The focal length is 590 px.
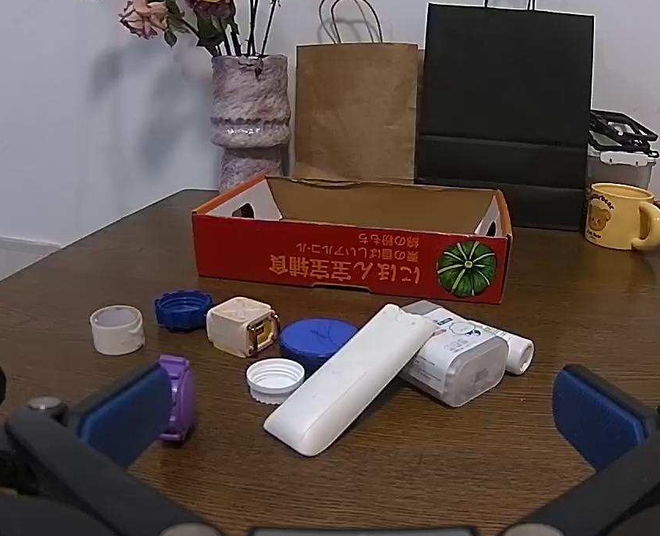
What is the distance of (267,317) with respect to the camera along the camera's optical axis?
48.0 centimetres

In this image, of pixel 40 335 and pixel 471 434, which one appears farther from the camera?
pixel 40 335

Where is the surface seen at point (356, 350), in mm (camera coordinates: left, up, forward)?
(-18, -57, 396)

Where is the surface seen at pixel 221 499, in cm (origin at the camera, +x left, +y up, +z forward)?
(6.3, -13.2, 31.1)

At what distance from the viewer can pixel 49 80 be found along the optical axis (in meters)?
1.103

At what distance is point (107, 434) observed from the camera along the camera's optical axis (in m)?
0.104

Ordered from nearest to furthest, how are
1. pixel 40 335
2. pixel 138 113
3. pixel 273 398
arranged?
pixel 273 398
pixel 40 335
pixel 138 113

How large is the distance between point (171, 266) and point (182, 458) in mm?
365

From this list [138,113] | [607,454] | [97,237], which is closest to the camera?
[607,454]

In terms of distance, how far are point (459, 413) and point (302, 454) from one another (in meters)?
0.117

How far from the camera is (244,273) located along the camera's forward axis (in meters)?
0.624

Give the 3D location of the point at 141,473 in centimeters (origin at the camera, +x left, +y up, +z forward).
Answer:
(11.5, -12.5, 32.7)

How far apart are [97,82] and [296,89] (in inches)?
17.24

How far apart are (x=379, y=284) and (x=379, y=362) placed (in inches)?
8.34

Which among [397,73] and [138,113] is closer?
[397,73]

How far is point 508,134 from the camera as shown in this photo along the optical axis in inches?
32.43

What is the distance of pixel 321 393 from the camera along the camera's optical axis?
1.215ft

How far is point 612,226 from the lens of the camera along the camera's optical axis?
2.448 ft

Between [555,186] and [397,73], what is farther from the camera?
[397,73]

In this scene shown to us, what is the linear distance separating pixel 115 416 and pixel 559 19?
844 millimetres

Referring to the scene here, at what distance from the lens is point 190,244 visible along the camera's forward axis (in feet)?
2.474

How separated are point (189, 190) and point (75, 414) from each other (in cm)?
99.3

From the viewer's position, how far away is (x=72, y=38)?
106.0cm
